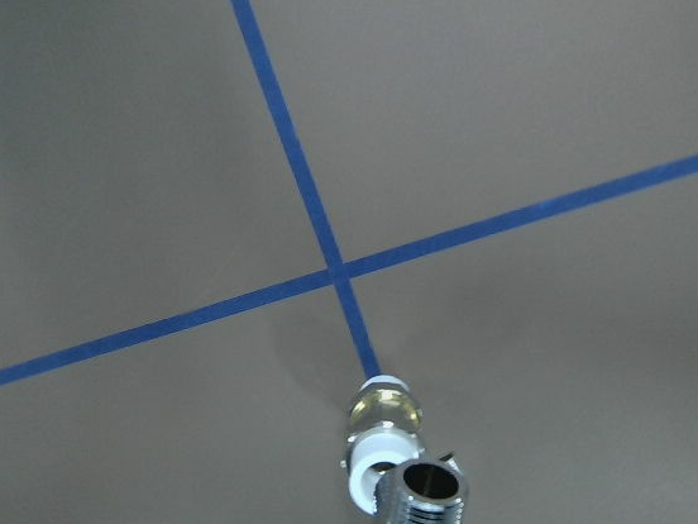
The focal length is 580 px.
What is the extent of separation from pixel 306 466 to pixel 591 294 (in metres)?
0.195

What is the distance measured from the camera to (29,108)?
1.039ft

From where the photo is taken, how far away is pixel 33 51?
0.310 m

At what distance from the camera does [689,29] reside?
29.1 cm

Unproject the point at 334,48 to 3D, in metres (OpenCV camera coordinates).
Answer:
(-0.007, -0.110, 0.302)

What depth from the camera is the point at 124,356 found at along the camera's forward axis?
0.345m

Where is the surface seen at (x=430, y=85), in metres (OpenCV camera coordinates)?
(0.043, -0.092, 0.304)

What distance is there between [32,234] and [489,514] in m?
0.315

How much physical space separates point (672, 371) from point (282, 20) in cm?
28.9

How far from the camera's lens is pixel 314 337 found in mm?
336

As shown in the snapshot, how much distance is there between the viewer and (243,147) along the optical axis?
315mm

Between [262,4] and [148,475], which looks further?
[148,475]

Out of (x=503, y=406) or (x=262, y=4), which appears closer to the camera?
(x=262, y=4)

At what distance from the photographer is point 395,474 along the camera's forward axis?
0.162 m

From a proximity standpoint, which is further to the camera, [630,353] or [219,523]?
[219,523]

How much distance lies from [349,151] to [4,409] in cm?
25.9

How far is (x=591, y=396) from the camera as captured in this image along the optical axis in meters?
0.335

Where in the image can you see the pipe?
(425, 500)
